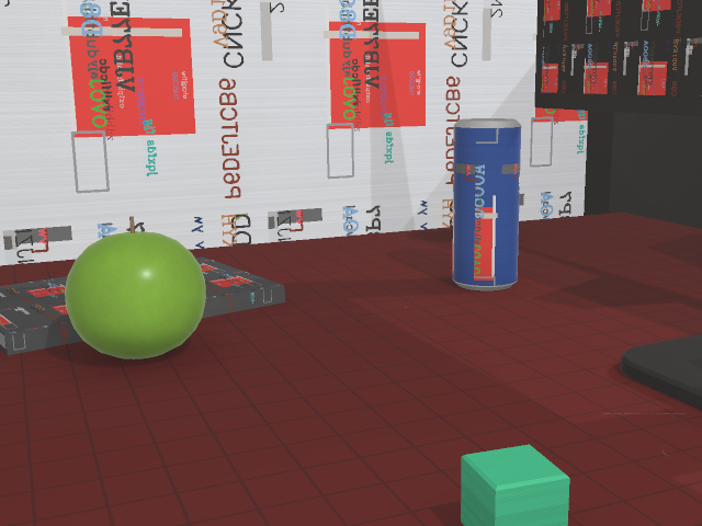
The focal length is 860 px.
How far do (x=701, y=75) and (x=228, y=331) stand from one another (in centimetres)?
34.4

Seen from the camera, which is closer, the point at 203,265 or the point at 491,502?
the point at 491,502

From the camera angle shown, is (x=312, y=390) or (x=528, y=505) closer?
(x=528, y=505)

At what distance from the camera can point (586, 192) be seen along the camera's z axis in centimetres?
234.4

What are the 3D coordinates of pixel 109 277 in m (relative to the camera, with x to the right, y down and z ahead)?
(-0.138, 0.008, 0.499)

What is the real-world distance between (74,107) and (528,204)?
0.567m

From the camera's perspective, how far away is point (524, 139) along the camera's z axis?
1.100 meters

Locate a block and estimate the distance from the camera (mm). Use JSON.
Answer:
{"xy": [512, 489], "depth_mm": 300}

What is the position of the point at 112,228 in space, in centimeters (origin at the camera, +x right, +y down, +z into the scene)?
(-25.5, -3.7, 93.5)

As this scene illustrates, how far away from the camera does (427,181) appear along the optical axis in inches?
41.76

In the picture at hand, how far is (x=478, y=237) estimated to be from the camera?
674 mm

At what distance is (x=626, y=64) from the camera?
0.571 metres

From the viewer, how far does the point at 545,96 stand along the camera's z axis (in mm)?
655

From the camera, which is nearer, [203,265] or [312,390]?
[312,390]

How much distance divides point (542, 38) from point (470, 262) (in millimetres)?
180

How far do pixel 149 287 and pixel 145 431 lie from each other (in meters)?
0.101

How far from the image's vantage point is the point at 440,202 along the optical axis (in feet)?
3.520

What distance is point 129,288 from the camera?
49.7 cm

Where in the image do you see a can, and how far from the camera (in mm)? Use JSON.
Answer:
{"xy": [486, 203], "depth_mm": 667}
